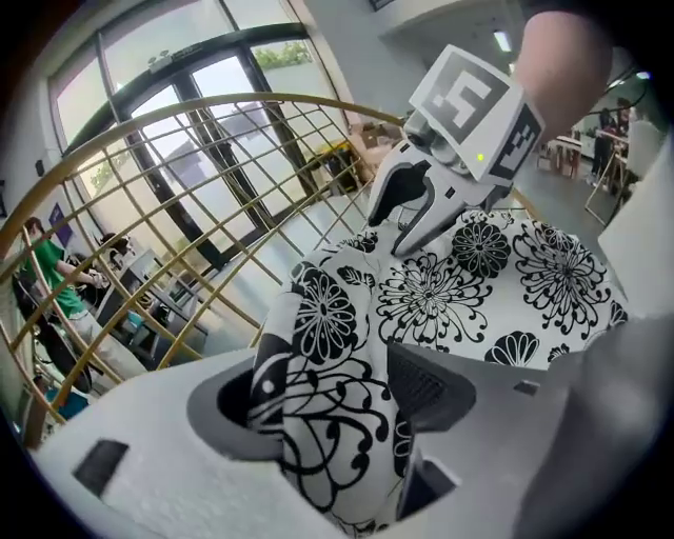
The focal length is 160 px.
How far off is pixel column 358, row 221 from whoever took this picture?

135 centimetres, roughly.

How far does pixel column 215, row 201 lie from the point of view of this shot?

Depth: 149 centimetres.

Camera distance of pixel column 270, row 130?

145 centimetres or so.

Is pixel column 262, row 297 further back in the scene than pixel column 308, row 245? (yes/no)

no

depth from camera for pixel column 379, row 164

Its depth is about 156 centimetres.

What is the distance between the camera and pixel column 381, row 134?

Approximately 157 centimetres.

